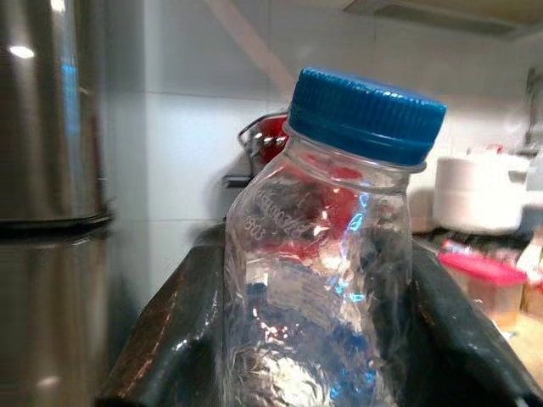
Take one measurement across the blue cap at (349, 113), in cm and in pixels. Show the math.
Real size ~ 2.9 cm
Opposite edges: (293, 97), (435, 138)
Size in pixels = sqrt((435 - 293)**2 + (138 - 97)**2) = 148 px
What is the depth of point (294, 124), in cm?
7.1
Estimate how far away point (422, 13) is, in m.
0.863
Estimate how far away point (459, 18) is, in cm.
87.9
